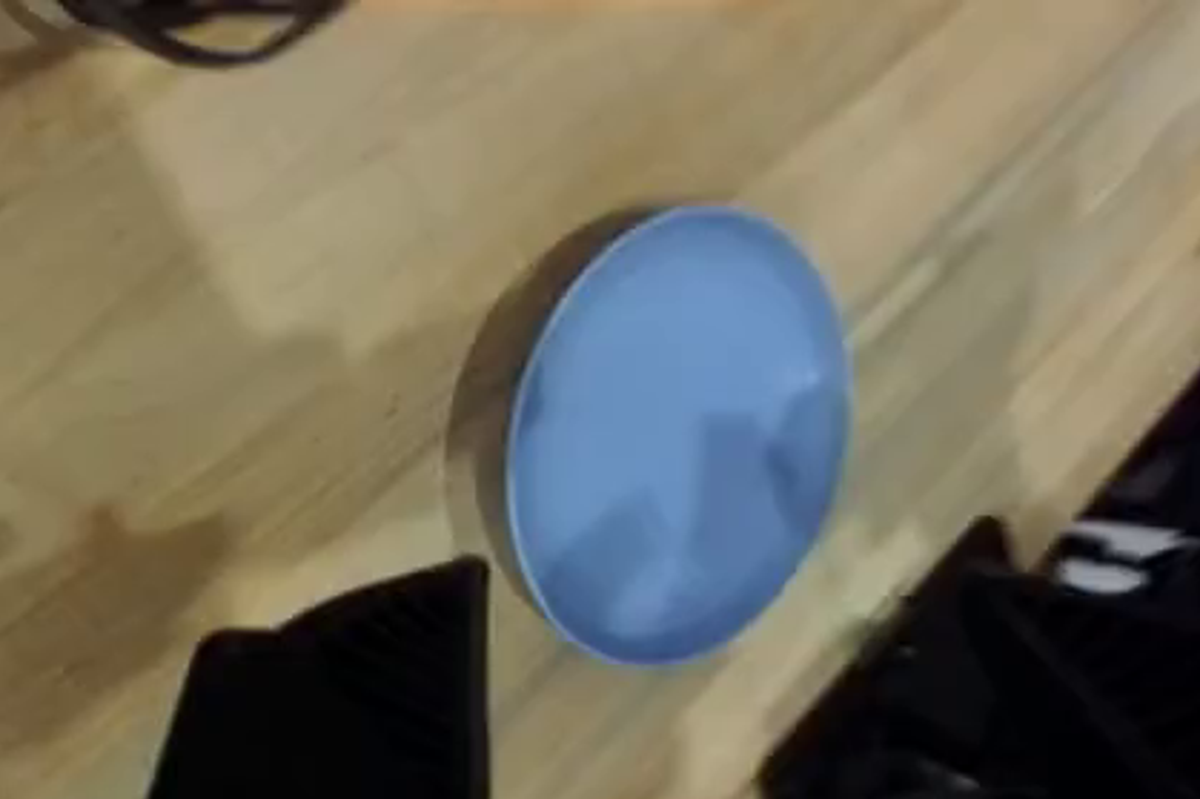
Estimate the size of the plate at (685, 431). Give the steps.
Real span: about 17.9 cm
Edges: (579, 647), (769, 220)
Apparent span = sqrt((769 - 579)^2 + (647 - 220)^2) = 467 px
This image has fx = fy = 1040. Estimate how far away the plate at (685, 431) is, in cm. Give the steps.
Depth = focal length * real span / apparent span = 1040 * 17.9 / 467 = 39.9 cm
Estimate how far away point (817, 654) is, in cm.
51.5
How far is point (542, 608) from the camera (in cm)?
38.2
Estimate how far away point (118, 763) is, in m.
0.318
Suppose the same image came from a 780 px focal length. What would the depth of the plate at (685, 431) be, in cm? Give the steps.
Depth = focal length * real span / apparent span = 780 * 17.9 / 467 = 29.9 cm
